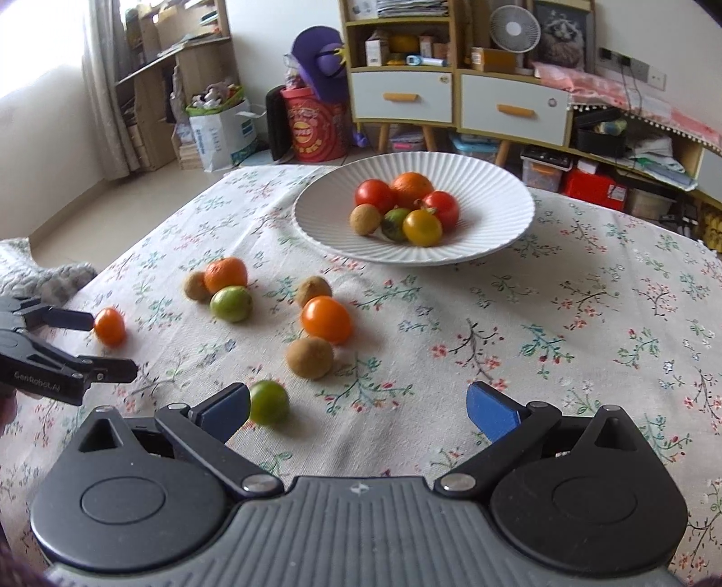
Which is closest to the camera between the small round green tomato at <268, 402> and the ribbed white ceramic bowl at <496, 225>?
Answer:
the small round green tomato
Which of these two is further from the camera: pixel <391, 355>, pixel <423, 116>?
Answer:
pixel <423, 116>
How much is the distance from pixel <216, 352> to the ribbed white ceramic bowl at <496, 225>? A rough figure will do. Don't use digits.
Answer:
nine inches
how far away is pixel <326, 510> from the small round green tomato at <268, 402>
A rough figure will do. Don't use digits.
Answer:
five inches
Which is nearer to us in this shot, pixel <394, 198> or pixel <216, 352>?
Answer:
pixel <216, 352>
